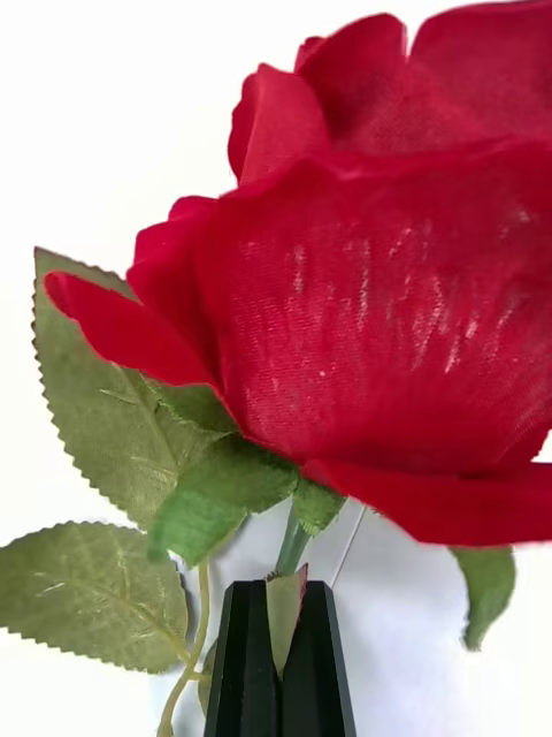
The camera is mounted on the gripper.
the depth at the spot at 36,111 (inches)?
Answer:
5.0 in
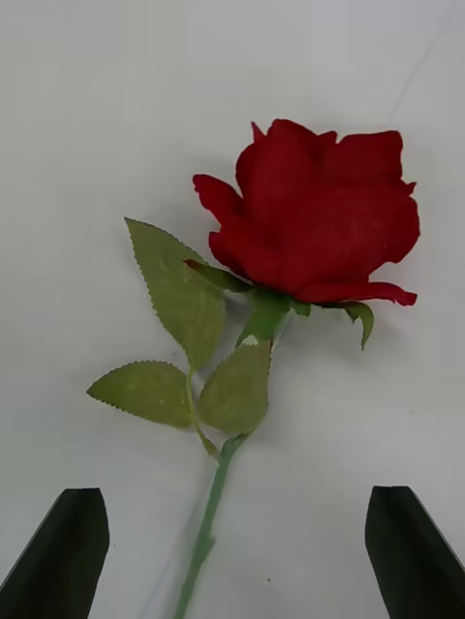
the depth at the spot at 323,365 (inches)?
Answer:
7.2 in
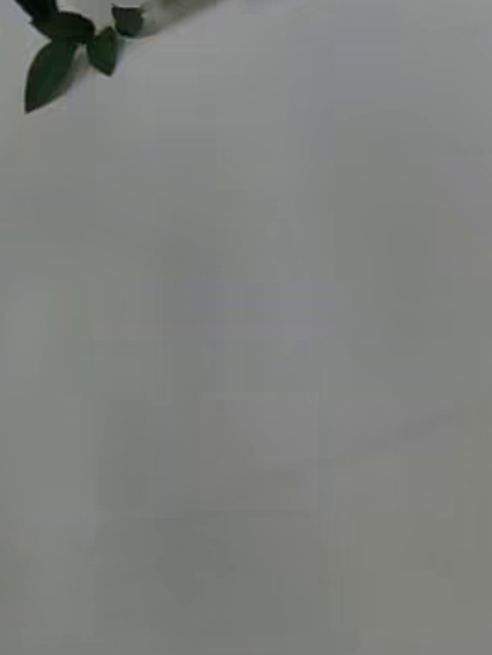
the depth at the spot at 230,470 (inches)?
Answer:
16.4 in
